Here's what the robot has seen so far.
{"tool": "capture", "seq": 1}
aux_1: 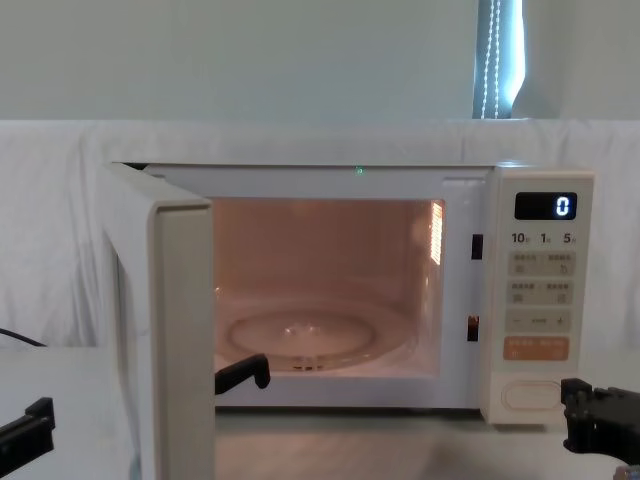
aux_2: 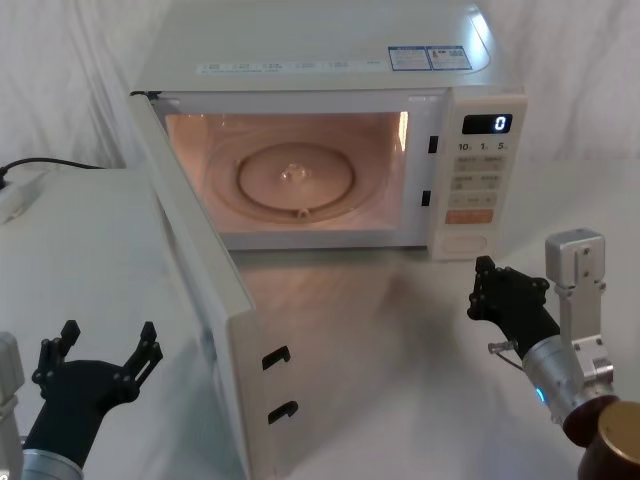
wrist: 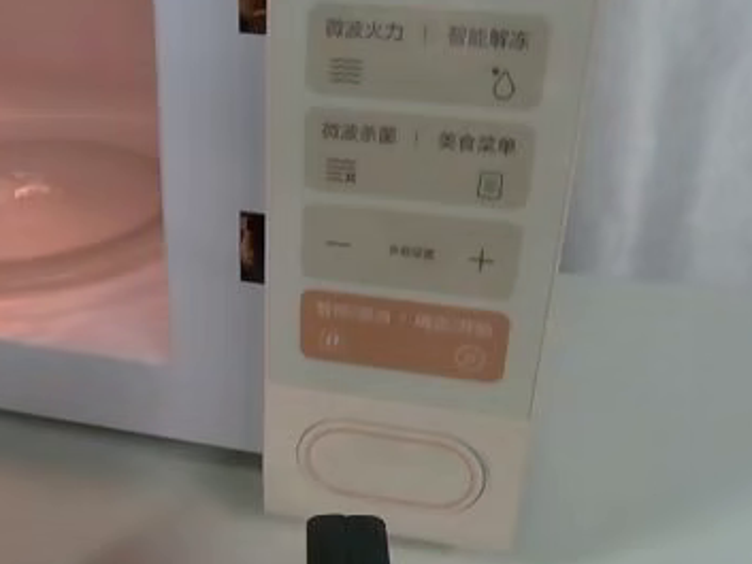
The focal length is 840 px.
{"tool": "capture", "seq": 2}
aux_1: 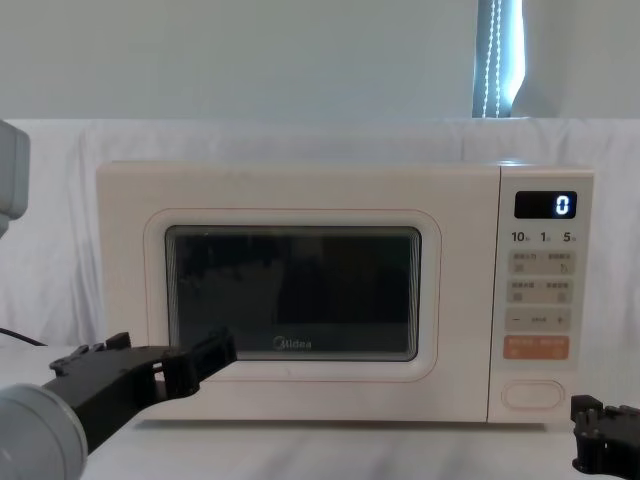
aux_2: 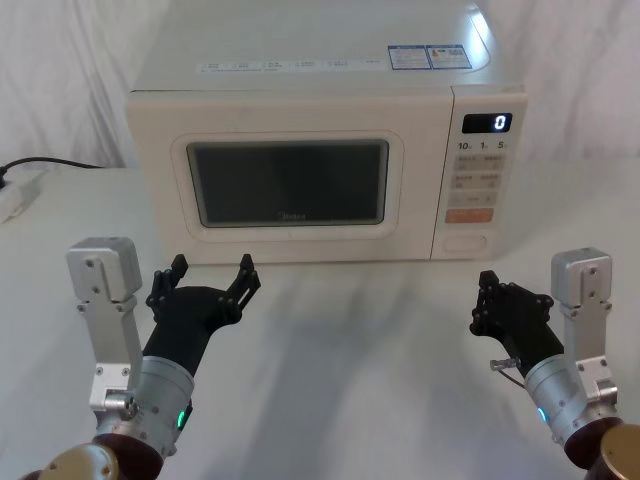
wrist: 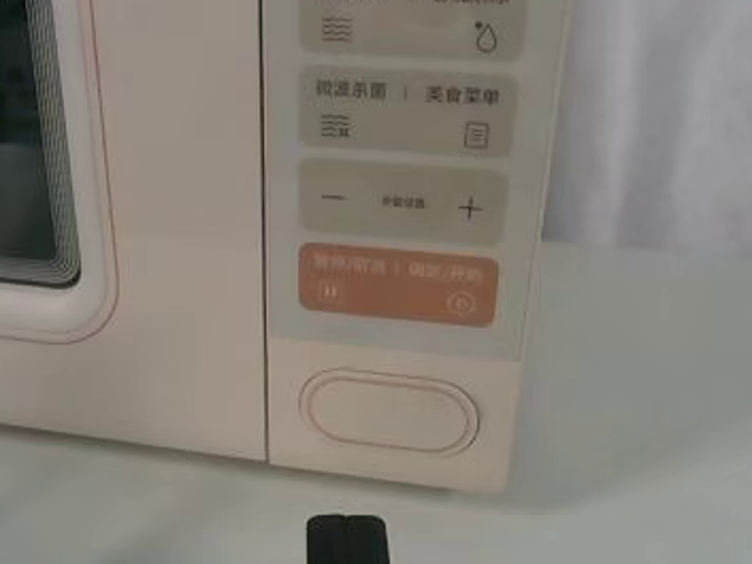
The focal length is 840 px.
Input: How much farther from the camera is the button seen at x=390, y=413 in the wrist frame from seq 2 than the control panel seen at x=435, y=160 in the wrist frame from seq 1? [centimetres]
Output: 5.5
